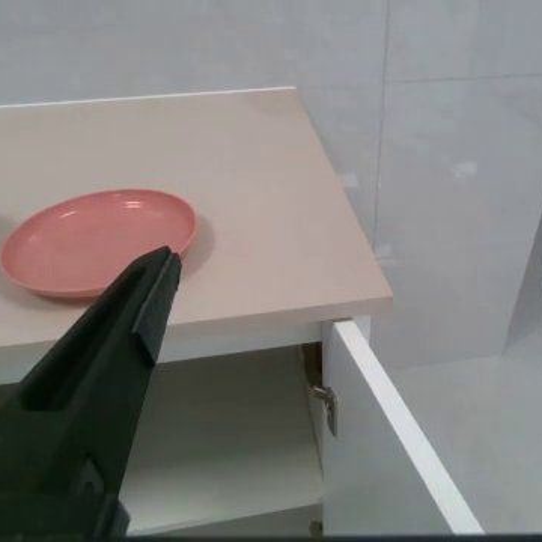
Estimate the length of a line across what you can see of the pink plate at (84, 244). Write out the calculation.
Real span ≈ 16.4 cm
Opposite edges: (13, 280), (179, 199)
Apparent span = √((179 - 13)² + (280 - 199)²) = 185 px
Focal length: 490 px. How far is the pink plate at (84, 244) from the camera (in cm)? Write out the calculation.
Depth = focal length · real span / apparent span = 490 · 16.4 / 185 = 43.4 cm
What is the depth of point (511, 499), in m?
1.028
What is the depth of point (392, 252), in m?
1.159
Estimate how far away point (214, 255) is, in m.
0.459
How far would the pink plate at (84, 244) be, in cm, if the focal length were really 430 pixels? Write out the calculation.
Depth = focal length · real span / apparent span = 430 · 16.4 / 185 = 38.1 cm
